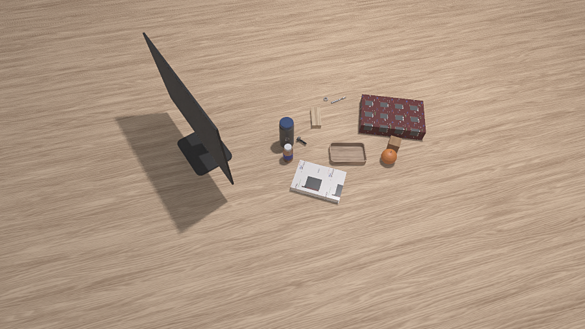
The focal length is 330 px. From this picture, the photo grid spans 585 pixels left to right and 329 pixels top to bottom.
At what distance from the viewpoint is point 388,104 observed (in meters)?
1.518

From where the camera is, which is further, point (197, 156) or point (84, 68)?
point (84, 68)

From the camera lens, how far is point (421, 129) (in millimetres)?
1444

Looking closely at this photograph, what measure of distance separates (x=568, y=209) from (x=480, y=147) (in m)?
0.396

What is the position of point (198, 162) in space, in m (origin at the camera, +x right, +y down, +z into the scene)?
(-0.398, -0.007, 1.398)

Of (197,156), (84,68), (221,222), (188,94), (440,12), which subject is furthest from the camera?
(440,12)

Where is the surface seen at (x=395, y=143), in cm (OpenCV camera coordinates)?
(44.2, -8.8, 141.3)

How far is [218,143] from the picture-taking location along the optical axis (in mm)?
1039

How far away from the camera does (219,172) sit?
1.385m

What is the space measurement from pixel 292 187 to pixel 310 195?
79 millimetres

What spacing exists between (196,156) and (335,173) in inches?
23.51

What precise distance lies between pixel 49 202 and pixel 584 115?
7.833 feet

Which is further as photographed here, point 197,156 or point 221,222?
point 197,156

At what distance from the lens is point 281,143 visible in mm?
1429

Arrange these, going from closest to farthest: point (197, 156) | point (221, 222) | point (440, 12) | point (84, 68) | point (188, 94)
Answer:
point (188, 94) < point (221, 222) < point (197, 156) < point (84, 68) < point (440, 12)

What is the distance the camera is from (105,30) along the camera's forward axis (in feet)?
6.142

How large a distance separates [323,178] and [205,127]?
519mm

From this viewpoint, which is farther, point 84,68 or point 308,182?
point 84,68

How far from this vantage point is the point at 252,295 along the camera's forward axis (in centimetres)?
113.0

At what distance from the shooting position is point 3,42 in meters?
1.812

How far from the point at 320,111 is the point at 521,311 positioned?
1.077m

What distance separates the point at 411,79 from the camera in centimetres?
168.6

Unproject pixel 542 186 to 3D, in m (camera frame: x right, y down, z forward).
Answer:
(1.029, 0.090, 1.364)
